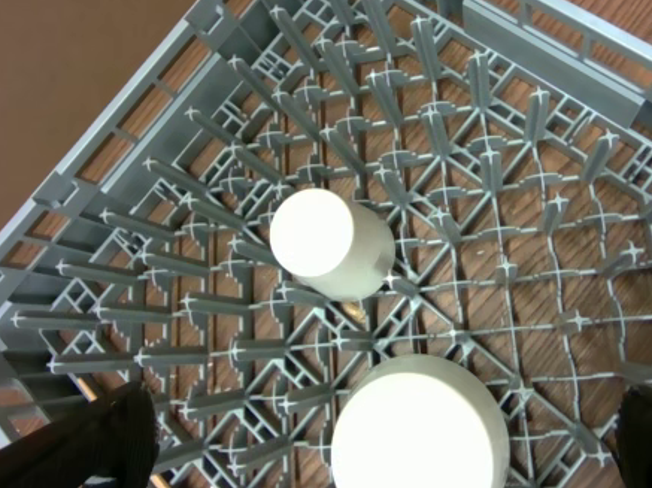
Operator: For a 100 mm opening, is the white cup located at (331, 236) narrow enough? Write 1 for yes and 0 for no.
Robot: 1
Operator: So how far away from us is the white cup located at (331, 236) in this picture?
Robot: The camera is 304 mm from the white cup located at (331, 236).
